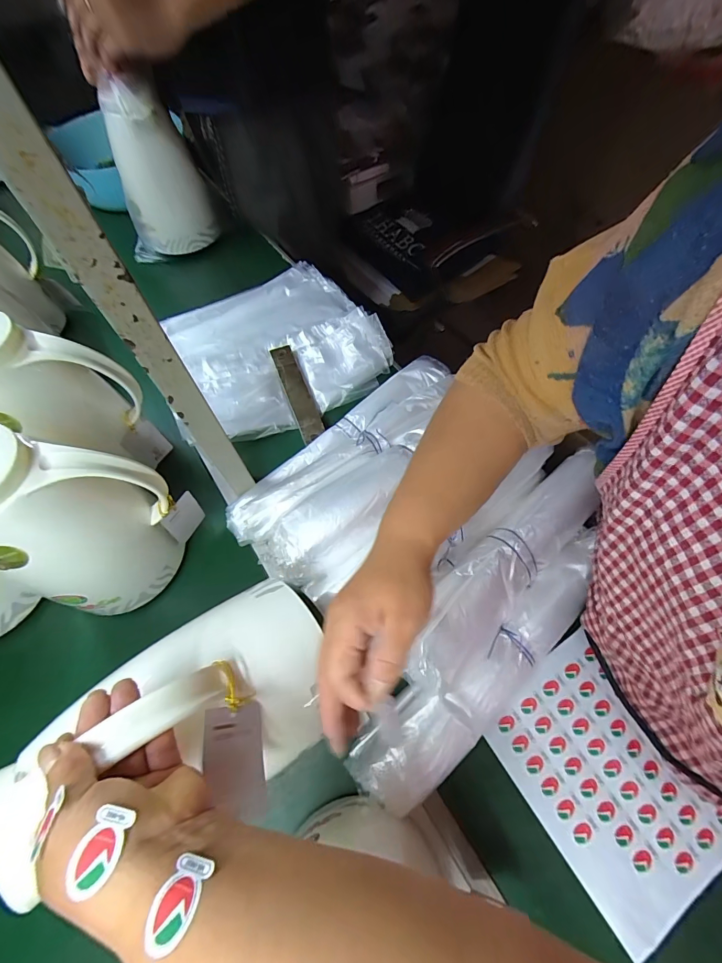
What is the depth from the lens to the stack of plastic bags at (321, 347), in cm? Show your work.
Edges: (203, 396), (377, 315)
True size across the line of sight ≈ 35.2 cm
Size in the image = sqrt((377 - 203)^2 + (396 - 315)^2) = 192 px
Focal length ≈ 380 px
Distance from the camera = focal length * true size / size in the image = 380 * 35.2 / 192 = 69.7 cm
